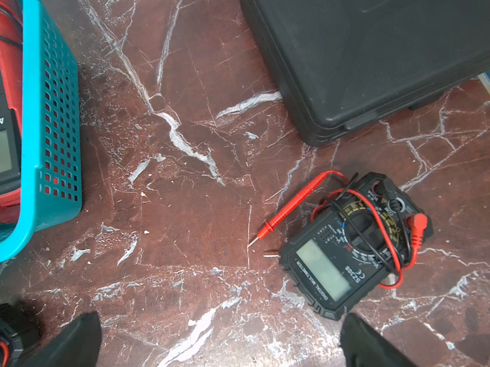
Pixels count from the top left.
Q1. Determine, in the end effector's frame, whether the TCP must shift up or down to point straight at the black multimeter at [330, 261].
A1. down

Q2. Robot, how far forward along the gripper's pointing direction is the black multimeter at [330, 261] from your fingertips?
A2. roughly 9.6 cm

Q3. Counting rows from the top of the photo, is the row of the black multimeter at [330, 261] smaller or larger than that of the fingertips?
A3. smaller

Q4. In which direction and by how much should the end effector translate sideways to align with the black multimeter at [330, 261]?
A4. 9.3 cm right

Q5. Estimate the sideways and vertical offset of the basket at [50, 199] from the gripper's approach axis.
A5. 15.1 cm left, 2.5 cm down

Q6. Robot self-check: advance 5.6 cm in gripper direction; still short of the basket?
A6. yes

